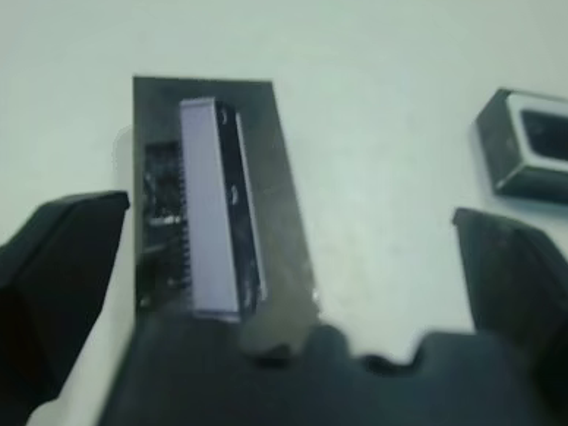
The surface at (561, 293) and the surface at (436, 176) differ in depth, and the closer of them is the surface at (561, 293).
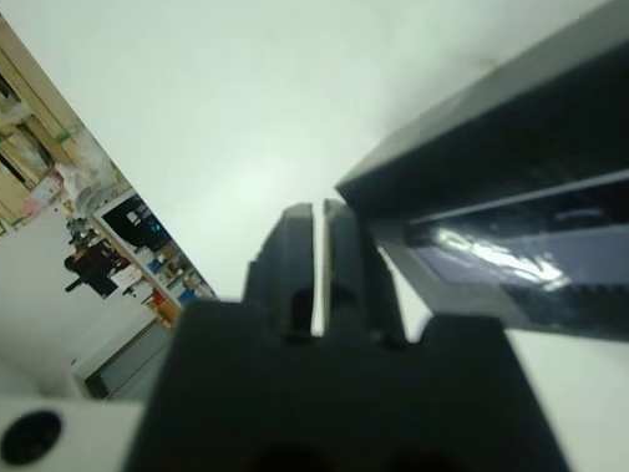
The surface at (252, 151) and the surface at (112, 314) differ in depth, and the closer of them is the surface at (252, 151).
